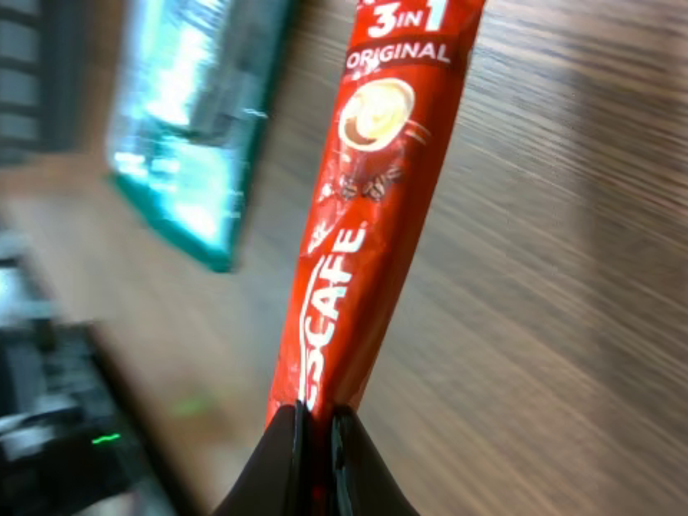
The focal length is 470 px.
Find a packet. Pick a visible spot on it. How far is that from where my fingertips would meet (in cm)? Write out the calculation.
Where the fingertips would meet: at (316, 428), depth ~ 9.5 cm
Packet: at (410, 49), depth ~ 9.3 cm
Forward = object depth - fingertip depth = 9.3 - 9.5 = -0.2 cm
Right of the fingertips ~ 1.9 cm
Down from the fingertips ~ -7.7 cm
Total distance = sqrt(forward**2 + right**2 + down**2) = sqrt((-0.2)**2 + 1.9**2 + (-7.7)**2) = 7.9 cm
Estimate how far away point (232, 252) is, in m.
0.276
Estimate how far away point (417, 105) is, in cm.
9.0
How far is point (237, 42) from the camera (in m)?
0.217
